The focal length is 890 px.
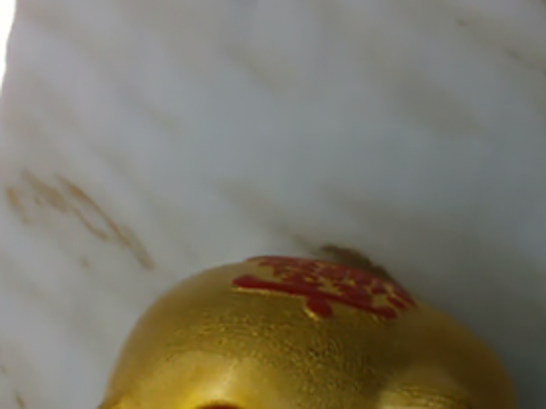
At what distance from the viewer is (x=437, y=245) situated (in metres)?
0.378

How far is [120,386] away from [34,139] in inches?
5.84

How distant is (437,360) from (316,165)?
121 mm

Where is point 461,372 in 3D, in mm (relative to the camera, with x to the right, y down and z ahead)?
(63, 56, 295)

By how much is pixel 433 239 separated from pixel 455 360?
0.289ft

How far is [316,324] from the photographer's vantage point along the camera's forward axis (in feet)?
0.957

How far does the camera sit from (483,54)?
369 mm

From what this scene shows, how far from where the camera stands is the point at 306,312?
0.295 metres

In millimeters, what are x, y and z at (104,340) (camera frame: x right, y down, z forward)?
(-76, 62, 412)

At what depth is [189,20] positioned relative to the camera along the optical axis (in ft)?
1.287

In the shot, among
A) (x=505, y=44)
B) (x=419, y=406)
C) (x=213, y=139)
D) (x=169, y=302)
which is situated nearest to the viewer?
(x=419, y=406)

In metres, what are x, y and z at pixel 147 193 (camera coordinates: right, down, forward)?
(-0.055, -0.005, 0.402)

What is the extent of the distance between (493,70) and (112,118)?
16.6cm

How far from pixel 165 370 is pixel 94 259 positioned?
0.129 metres

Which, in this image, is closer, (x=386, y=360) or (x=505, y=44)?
(x=386, y=360)

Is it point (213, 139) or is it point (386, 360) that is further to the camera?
point (213, 139)

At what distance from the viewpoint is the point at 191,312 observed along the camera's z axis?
30.5 centimetres

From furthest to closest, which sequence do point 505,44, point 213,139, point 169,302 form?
point 213,139
point 505,44
point 169,302

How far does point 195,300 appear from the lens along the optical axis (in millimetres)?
310

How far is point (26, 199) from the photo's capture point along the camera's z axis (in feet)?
1.359

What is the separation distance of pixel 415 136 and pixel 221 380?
0.484 ft

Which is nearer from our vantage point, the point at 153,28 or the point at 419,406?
the point at 419,406

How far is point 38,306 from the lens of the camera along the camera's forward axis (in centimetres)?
41.7
